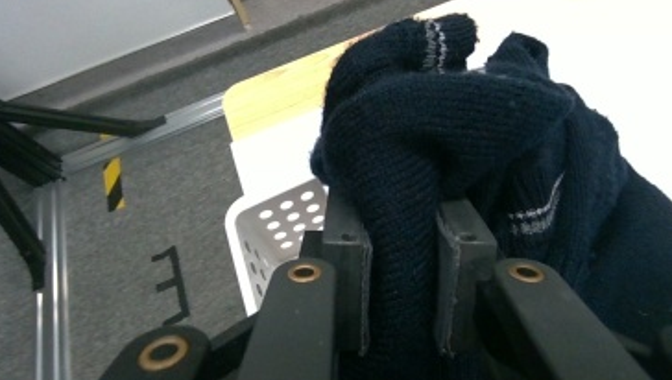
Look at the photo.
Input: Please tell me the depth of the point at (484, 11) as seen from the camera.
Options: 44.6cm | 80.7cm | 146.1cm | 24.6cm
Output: 44.6cm
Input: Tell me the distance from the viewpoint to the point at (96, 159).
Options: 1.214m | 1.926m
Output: 1.214m
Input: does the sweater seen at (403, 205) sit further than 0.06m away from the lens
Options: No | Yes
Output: Yes
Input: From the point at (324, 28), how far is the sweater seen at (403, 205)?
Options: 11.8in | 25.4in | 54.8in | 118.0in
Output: 54.8in
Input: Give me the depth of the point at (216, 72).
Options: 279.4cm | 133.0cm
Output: 133.0cm
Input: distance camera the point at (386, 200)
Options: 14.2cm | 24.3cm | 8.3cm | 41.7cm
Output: 8.3cm
